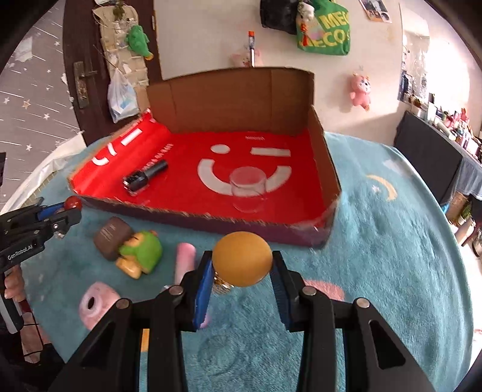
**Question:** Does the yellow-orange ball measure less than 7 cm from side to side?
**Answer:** Yes.

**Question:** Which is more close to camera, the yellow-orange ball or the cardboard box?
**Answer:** The yellow-orange ball.

